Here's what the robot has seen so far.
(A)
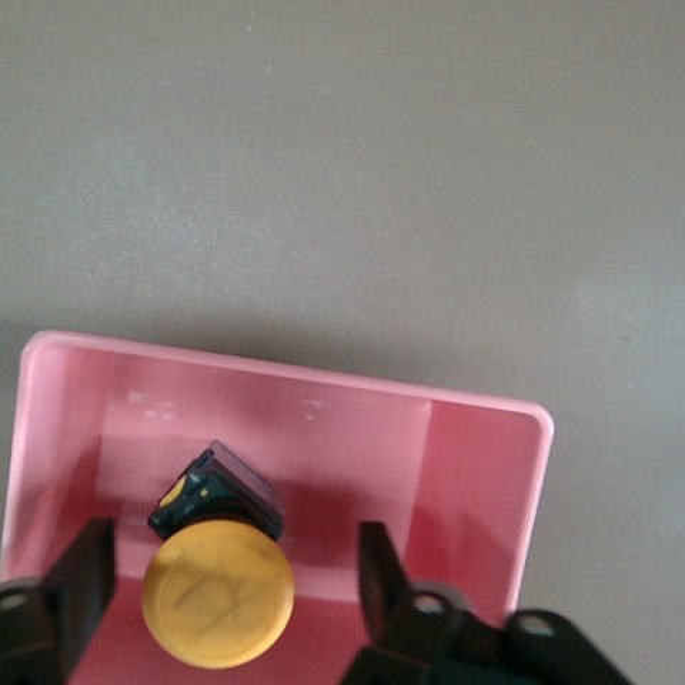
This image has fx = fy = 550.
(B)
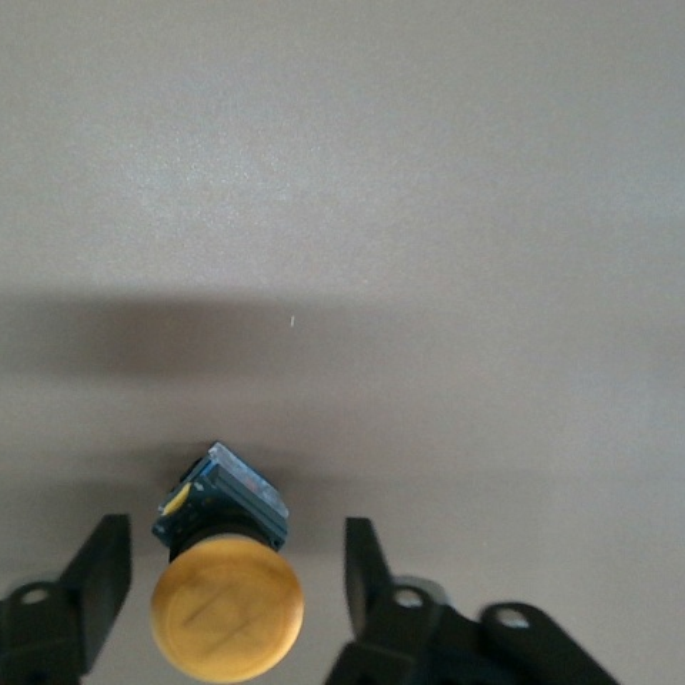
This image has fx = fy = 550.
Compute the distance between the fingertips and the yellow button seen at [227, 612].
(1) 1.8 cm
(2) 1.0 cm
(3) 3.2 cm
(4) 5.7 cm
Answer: (3) 3.2 cm
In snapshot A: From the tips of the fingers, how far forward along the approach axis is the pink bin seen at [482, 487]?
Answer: 1.9 cm
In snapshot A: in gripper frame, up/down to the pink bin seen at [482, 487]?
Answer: up by 1.0 cm
